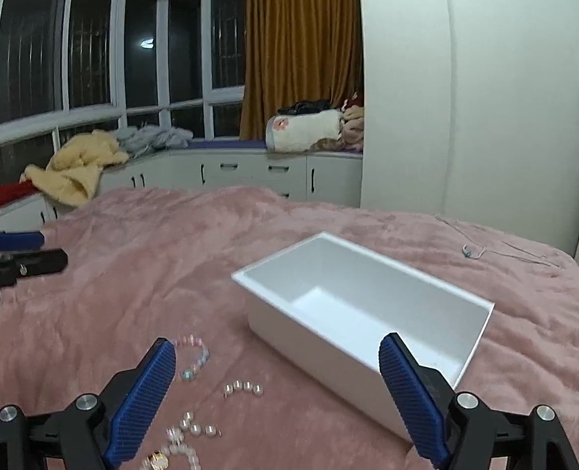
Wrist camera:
estimated 3D distance, point (x=498, y=181) to point (x=414, y=314): 114.3 cm
distance from camera to point (x=236, y=211): 76.3 cm
point (x=326, y=312)–point (x=515, y=117) distance: 127.7 cm
depth reading for point (x=515, y=117): 100.2 cm
camera-to-point (x=340, y=331) distance: 41.8 cm
farther from lens, point (x=414, y=314) or point (x=498, y=181): point (x=498, y=181)
